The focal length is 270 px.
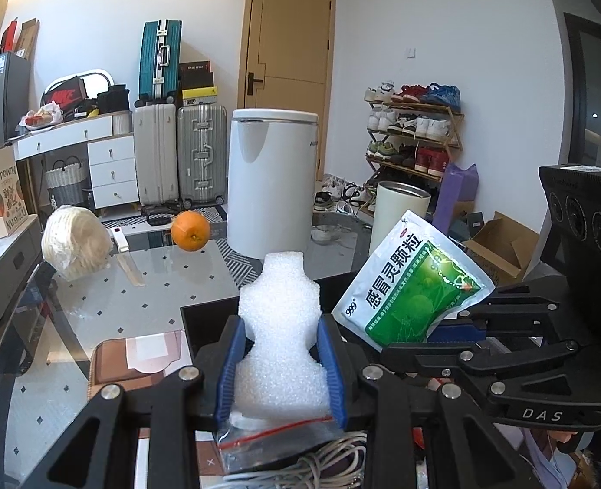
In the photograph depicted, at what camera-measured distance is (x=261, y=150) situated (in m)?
0.339

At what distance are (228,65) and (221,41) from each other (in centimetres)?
24.3

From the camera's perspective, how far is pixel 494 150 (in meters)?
1.187

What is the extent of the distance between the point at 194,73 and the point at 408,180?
1671 millimetres

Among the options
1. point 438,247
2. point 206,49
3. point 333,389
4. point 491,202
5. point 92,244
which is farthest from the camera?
point 206,49

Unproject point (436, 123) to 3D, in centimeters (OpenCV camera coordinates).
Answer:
(78.4, -68.8, 127.1)

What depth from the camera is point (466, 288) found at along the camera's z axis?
0.111 meters

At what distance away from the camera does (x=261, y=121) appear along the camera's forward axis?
32.3 centimetres

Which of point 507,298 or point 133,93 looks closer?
point 507,298

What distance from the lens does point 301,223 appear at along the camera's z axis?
417 millimetres

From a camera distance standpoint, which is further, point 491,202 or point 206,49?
point 206,49

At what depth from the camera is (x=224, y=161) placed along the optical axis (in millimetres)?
1767

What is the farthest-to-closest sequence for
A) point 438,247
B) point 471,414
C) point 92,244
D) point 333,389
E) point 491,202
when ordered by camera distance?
point 491,202
point 92,244
point 438,247
point 333,389
point 471,414

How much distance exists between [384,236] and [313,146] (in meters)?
0.168

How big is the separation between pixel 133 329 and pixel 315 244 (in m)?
0.324

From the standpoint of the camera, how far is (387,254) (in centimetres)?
14.7

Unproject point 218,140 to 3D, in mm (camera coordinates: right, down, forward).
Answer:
(-547, -714, 1667)

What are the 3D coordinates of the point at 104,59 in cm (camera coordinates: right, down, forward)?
(-146.1, -145.7, 125.1)

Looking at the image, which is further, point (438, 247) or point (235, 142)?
point (235, 142)

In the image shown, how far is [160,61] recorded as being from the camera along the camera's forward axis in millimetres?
1253

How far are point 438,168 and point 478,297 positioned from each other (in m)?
1.506

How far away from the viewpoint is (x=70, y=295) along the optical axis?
258 millimetres

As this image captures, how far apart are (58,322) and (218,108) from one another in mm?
1711
